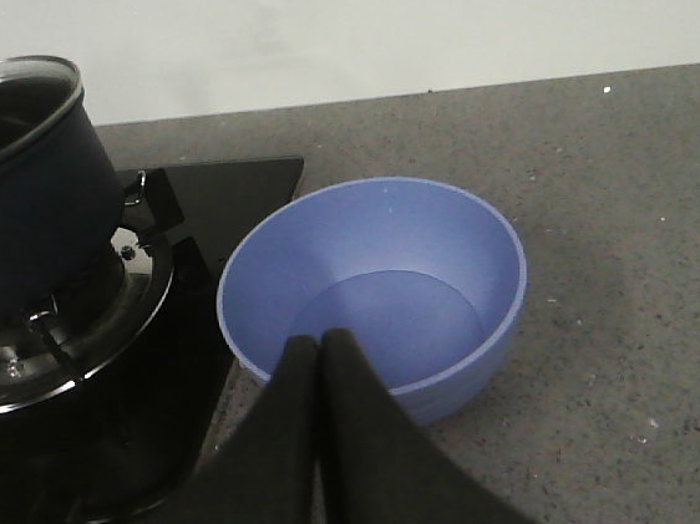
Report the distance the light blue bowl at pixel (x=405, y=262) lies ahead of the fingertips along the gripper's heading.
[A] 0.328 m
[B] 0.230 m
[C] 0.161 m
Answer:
B
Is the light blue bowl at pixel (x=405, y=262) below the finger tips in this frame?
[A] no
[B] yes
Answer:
A
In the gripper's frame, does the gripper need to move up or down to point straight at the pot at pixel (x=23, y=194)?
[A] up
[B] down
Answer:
B
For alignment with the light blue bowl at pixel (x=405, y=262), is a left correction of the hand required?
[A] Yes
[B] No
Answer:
B
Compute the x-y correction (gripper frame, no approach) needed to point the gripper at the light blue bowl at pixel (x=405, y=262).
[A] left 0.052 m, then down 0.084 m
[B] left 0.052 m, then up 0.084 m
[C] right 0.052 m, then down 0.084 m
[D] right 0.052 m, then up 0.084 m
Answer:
C
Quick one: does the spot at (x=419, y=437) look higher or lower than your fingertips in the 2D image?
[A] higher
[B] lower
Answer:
B
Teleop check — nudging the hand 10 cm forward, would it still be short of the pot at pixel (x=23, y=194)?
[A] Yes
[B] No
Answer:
A
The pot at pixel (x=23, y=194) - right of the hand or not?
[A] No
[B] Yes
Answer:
A
